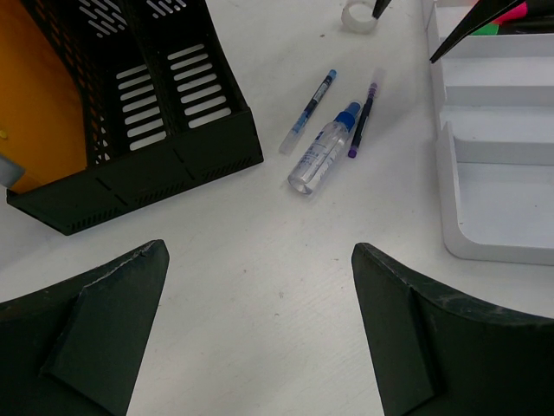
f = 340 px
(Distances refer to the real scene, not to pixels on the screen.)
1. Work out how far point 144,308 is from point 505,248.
12.0 in
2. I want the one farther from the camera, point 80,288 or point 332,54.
Point 332,54
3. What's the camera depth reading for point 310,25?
19.7 in
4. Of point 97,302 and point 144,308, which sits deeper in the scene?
Point 144,308
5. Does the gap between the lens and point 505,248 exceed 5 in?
Yes
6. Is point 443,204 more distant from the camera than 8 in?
Yes
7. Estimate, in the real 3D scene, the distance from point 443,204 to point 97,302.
13.2 in
